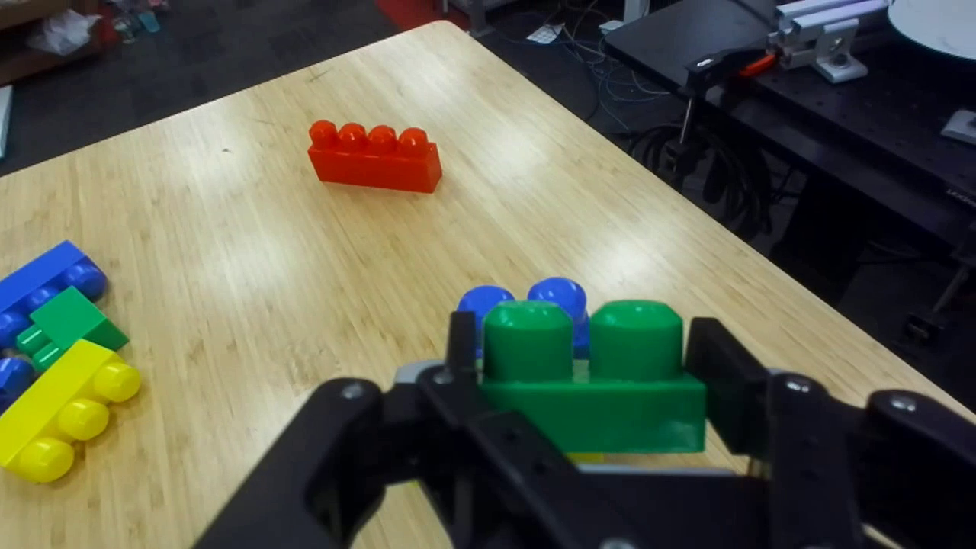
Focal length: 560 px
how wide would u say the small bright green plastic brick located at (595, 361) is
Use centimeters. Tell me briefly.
About 2.5 cm across.
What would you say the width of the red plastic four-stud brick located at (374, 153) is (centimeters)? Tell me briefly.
About 6.5 cm.
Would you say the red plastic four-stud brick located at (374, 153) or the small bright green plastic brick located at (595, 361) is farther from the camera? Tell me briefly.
The red plastic four-stud brick is further away.
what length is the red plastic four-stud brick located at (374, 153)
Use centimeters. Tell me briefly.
I'd put the red plastic four-stud brick located at (374, 153) at 13.5 cm.
